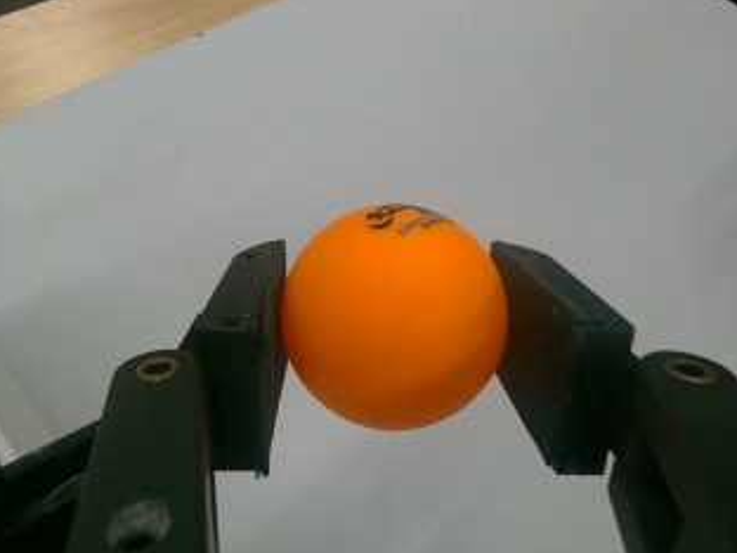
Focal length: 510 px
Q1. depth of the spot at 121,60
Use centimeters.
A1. Around 32.3 centimeters.

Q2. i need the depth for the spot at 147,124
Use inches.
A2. Around 10.9 inches.

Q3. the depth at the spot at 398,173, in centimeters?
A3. Around 29.4 centimeters.

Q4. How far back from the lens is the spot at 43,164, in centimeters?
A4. Around 25.4 centimeters.

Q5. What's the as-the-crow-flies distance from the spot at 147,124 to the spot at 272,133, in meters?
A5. Around 0.069 meters.

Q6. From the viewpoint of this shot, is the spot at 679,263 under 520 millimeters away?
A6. Yes.

